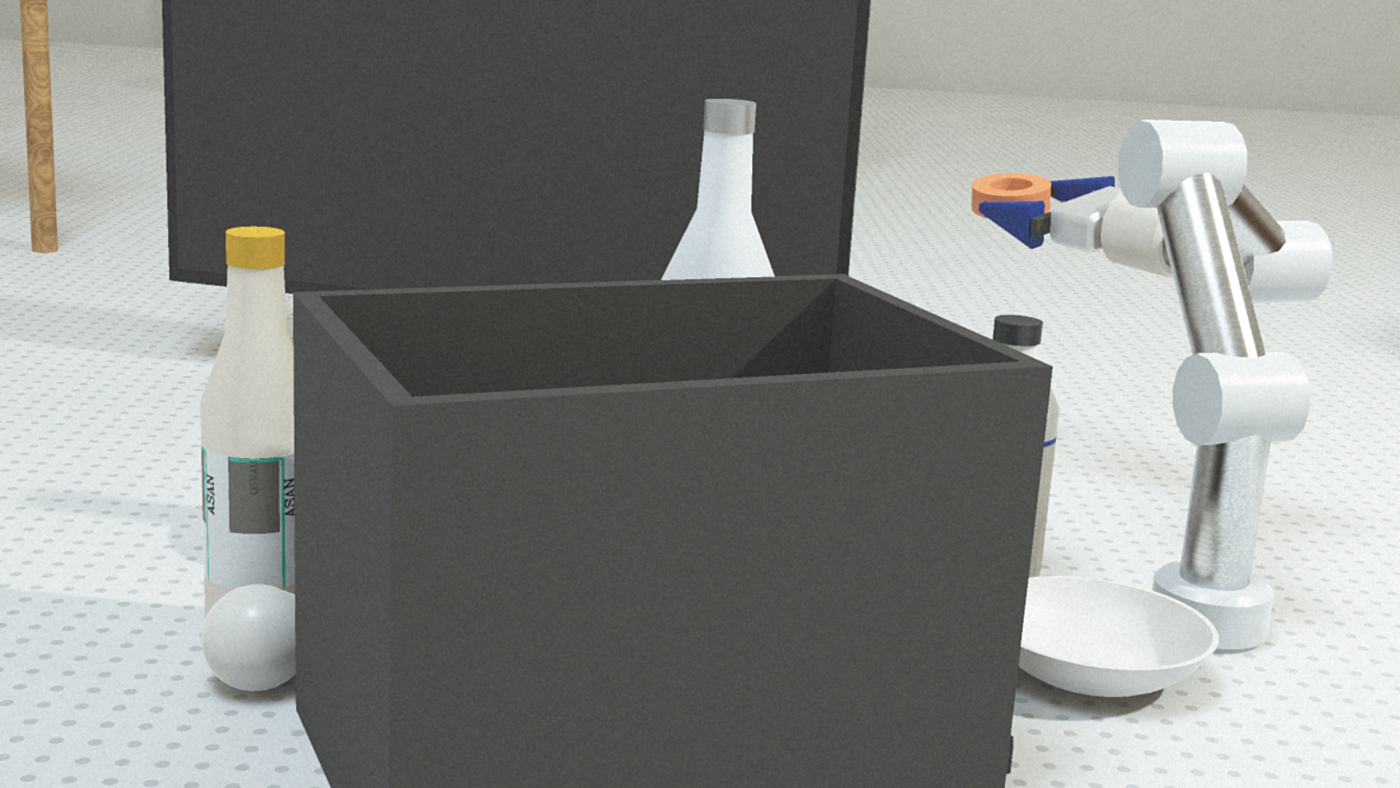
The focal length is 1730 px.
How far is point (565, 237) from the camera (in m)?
1.403
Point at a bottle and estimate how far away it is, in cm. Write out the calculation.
Position in the image: (250, 427)
Edge pixels: (245, 227), (248, 584)
Size in the image = √((248 − 245)² + (584 − 227)²) = 357 px
True size ≈ 19.3 cm
Depth = focal length × true size ÷ size in the image = 1730 × 19.3 ÷ 357 = 93.5 cm
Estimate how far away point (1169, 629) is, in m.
1.012
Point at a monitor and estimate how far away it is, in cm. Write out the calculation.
Position in the image: (501, 134)
Edge pixels: (166, 147), (858, 147)
Size in the image = 858 − 166 = 692 px
True size ≈ 58.5 cm
Depth = focal length × true size ÷ size in the image = 1730 × 58.5 ÷ 692 = 146.2 cm
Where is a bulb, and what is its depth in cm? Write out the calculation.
Position in the image: (251, 637)
Edge pixels: (247, 585), (248, 690)
Size in the image = √((248 − 247)² + (690 − 585)²) = 105 px
True size ≈ 5.4 cm
Depth = focal length × true size ÷ size in the image = 1730 × 5.4 ÷ 105 = 89.0 cm
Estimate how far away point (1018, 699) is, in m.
0.953
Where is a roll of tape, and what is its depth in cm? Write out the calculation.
Position in the image: (1010, 189)
Edge pixels: (972, 197), (1050, 190)
Size in the image = √((1050 − 972)² + (197 − 190)²) = 78 px
True size ≈ 5.7 cm
Depth = focal length × true size ÷ size in the image = 1730 × 5.7 ÷ 78 = 126.4 cm
